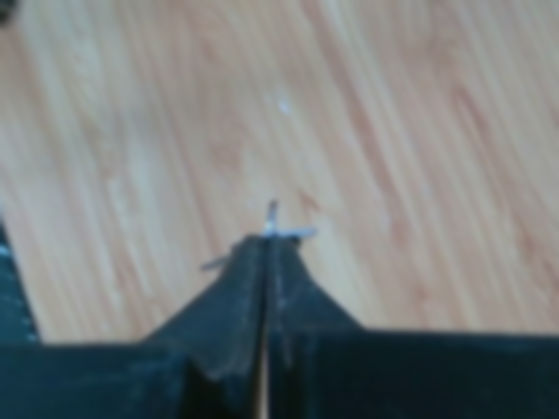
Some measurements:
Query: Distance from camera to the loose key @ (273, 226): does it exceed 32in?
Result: no
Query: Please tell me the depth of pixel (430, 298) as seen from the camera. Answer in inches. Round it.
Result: 16in
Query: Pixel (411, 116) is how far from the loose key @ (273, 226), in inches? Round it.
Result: 6in
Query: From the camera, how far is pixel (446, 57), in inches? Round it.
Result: 18in
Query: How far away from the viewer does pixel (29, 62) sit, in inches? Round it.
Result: 14in
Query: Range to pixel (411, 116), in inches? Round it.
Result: 17in
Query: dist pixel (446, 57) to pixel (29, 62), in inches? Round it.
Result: 13in
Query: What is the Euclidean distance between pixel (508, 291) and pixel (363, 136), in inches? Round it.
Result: 7in
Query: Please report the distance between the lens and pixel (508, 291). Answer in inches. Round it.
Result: 17in
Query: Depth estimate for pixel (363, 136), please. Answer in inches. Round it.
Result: 16in
